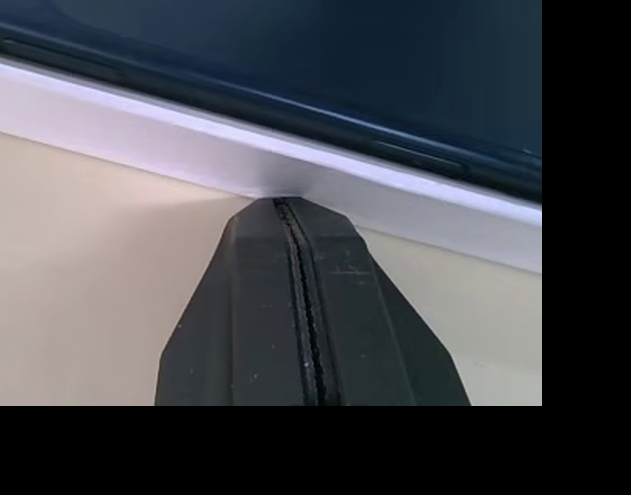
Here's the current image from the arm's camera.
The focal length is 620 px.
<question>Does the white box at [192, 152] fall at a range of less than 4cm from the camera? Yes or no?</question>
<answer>no</answer>
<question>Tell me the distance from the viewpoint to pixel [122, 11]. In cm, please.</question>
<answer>8.4cm</answer>
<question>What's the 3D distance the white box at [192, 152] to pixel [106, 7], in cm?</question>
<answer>2.4cm</answer>
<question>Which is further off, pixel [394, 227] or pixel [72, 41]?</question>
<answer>pixel [394, 227]</answer>
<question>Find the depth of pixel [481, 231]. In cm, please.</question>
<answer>10.1cm</answer>
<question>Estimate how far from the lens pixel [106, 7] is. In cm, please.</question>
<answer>8.4cm</answer>
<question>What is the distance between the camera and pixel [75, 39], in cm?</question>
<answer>8.1cm</answer>
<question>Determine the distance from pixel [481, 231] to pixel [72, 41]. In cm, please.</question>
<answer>6.9cm</answer>
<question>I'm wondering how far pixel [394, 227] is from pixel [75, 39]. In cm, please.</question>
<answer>5.8cm</answer>
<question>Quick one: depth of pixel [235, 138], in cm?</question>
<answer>8.5cm</answer>
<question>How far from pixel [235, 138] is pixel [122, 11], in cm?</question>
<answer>2.4cm</answer>
